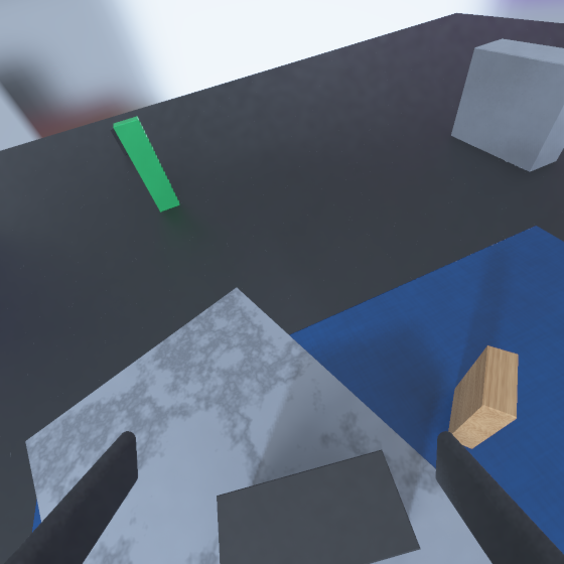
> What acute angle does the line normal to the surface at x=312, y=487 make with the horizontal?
approximately 90 deg
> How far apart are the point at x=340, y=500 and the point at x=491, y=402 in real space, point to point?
approximately 12.9 centimetres
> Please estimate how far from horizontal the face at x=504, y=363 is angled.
approximately 0 deg
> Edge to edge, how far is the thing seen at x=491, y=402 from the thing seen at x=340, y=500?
approximately 7.8 centimetres
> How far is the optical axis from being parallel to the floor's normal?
approximately 42 deg
